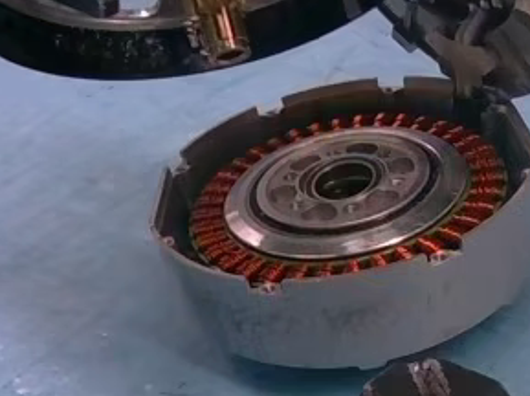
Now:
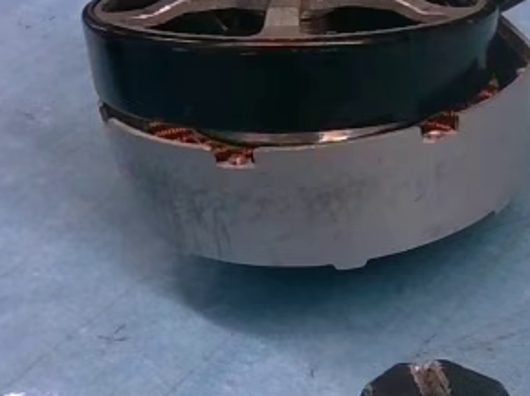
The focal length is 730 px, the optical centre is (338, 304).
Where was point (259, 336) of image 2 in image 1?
[307, 394]
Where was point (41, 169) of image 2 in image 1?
[105, 234]
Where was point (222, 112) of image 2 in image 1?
moved
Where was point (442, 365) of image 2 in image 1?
on the gripper
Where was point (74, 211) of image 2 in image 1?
[136, 274]
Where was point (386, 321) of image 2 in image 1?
hidden
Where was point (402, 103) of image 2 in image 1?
moved
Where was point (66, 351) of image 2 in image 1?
out of view
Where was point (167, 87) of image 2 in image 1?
moved
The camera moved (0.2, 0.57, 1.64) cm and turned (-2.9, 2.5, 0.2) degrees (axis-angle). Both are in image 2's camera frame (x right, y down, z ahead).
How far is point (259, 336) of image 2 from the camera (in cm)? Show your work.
Same point in image 1: (307, 394)
Lens distortion: small
Corrected for the turn = (307, 394) rotated by (2.9, -2.5, -0.2) degrees = (275, 357)
Disparity in y = 357 - 336 = 21 px
Pixels from centre = 357 - 304 = 53 px
Depth = (focal length · move down - pixels from centre · move ahead) / disparity = (730 · 0.57 - 53 · 1.64) / 21 = (416.1 - 86.92) / 21 = 329.18 / 21 = 15.7 cm
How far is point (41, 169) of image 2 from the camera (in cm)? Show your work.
Same point in image 1: (105, 234)
Lens distortion: small
Corrected for the turn = (105, 234) rotated by (2.9, -2.5, -0.2) degrees = (67, 196)
Disparity in y = 196 - 169 = 27 px
Pixels from centre = 196 - 304 = -108 px
Depth = (focal length · move down - pixels from centre · move ahead) / disparity = (730 · 0.57 - (-108) · 1.64) / 27 = (416.1 - (-177.12)) / 27 = 593.22 / 27 = 22.0 cm
